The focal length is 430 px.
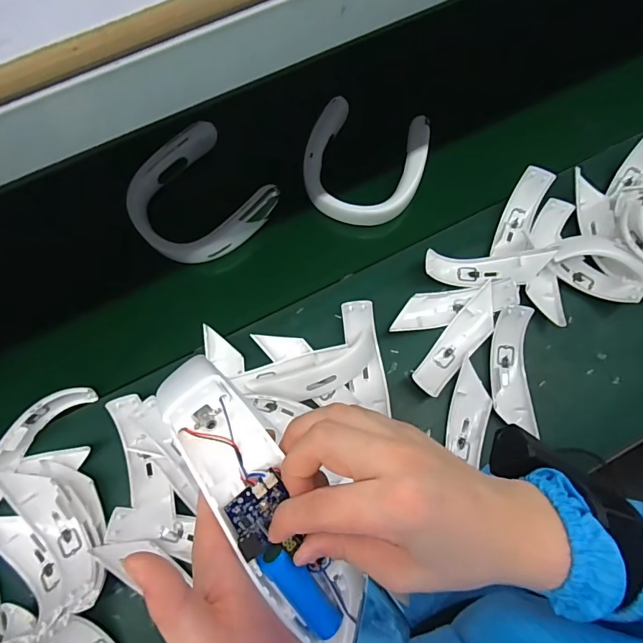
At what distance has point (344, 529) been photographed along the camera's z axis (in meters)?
0.190

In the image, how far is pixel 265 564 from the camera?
0.727 feet

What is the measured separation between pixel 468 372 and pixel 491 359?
0.044 metres

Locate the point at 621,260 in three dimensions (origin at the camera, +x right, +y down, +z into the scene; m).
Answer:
(0.436, -0.088, 0.624)

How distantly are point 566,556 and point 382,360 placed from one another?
405 millimetres

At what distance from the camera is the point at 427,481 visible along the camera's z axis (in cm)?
19.3

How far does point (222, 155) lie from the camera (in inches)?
33.35

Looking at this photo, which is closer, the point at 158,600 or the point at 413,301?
the point at 158,600

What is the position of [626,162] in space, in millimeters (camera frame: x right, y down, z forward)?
(486, -253, 683)

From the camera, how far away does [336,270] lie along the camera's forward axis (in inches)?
30.37

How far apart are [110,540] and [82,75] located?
1.698ft

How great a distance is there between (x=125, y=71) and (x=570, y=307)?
624mm

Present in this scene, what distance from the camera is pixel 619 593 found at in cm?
20.3

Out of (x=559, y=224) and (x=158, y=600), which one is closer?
(x=158, y=600)

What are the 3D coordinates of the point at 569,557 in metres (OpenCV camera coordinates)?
(0.121, 0.115, 0.209)

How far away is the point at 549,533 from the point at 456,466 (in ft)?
0.181

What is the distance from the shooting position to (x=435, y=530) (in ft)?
0.614

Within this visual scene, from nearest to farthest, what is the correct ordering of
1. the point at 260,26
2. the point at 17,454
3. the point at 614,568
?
the point at 614,568 → the point at 260,26 → the point at 17,454

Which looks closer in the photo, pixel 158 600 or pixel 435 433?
pixel 158 600

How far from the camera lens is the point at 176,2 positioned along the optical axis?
21.0 centimetres

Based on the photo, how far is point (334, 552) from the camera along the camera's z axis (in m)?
0.212

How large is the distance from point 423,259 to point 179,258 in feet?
1.207

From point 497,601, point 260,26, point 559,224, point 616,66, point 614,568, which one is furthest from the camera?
point 616,66
